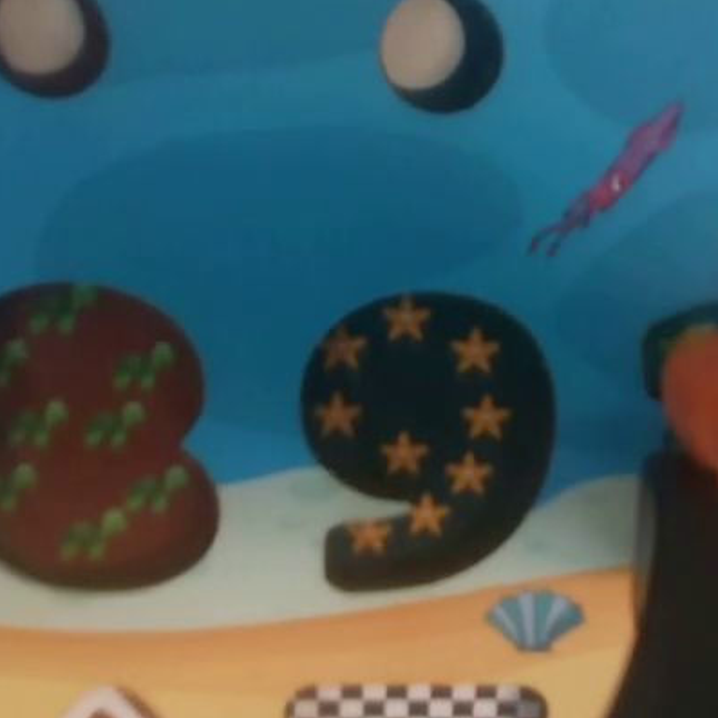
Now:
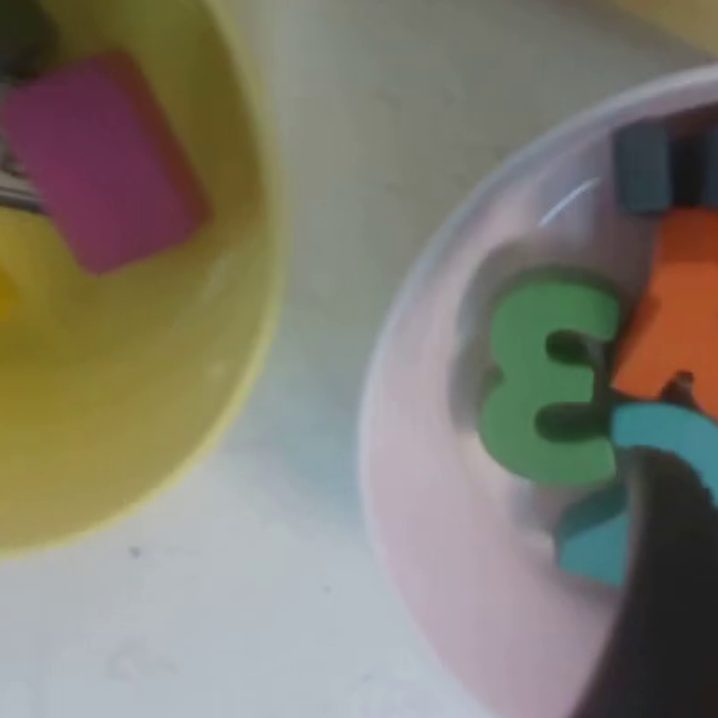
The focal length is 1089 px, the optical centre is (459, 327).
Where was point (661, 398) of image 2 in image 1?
out of view
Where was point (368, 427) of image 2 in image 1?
out of view
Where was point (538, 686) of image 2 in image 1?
out of view
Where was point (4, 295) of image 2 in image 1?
out of view
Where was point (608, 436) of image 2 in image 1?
out of view
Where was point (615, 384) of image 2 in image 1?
out of view
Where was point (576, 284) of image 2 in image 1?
out of view
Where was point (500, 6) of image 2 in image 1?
out of view
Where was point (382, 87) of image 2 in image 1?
out of view
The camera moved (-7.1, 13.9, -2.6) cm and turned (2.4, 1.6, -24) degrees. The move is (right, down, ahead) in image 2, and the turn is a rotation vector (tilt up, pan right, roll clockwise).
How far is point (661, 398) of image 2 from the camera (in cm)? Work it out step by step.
In image 1: out of view, so can't triangulate
Depth by eye ≈ 20.2 cm
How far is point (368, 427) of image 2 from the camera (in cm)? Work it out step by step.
In image 1: out of view, so can't triangulate
Depth by eye ≈ 17.2 cm
